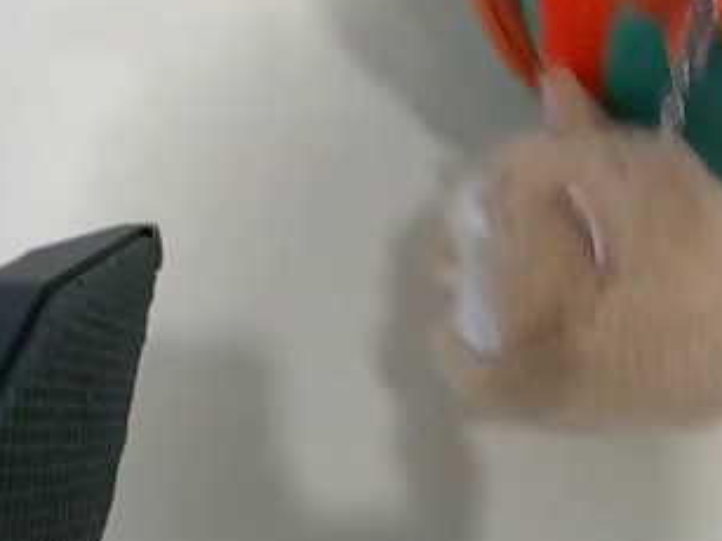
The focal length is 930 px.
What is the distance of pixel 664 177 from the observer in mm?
139

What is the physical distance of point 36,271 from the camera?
0.272 ft

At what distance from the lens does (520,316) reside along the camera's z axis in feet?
0.463

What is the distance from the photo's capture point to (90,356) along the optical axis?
8.4cm

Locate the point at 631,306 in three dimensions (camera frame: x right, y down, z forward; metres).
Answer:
(0.040, 0.005, 0.137)

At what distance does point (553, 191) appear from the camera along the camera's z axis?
5.56 inches

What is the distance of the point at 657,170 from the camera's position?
13.9cm

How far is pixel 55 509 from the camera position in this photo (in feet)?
0.253

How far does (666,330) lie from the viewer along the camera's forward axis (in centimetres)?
13.7

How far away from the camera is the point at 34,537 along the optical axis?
0.241 feet
